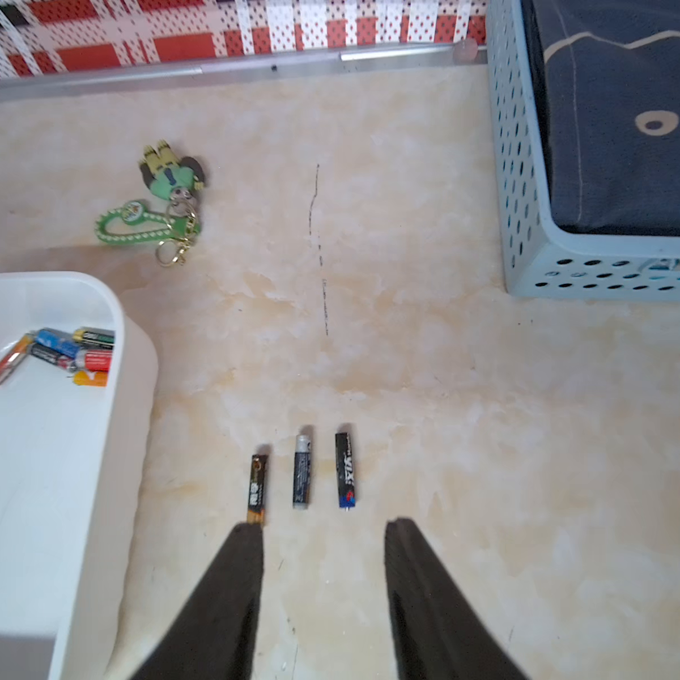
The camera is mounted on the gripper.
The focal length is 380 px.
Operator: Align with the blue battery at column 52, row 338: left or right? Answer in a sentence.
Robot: To grasp the blue battery at column 52, row 338, the jaws have to slide left.
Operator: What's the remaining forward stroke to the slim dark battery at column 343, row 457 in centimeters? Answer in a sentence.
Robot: The forward offset of the slim dark battery at column 343, row 457 from the gripper's fingertips along the tool axis is 12.2 centimetres.
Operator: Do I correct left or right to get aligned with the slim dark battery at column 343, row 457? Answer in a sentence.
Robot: Relative to my fingers, the slim dark battery at column 343, row 457 is on my right.
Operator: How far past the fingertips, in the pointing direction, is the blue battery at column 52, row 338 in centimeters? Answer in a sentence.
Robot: The blue battery at column 52, row 338 lies ahead of the gripper tips, along the gripper axis, by 19.3 centimetres.
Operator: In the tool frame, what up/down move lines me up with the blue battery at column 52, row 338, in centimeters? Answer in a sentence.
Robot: In the gripper frame, the vertical correction needed to align with the blue battery at column 52, row 338 is 4.3 centimetres down.
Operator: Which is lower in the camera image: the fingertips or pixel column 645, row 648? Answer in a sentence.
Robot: Pixel column 645, row 648 is lower in the camera image.
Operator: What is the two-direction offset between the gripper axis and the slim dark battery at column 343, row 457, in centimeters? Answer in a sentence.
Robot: The alignment correction needed for the slim dark battery at column 343, row 457 in the gripper's frame is 1.4 centimetres right and 8.5 centimetres down.
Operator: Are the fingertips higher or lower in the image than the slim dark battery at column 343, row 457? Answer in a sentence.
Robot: In the image, the fingertips appear lower than the slim dark battery at column 343, row 457.
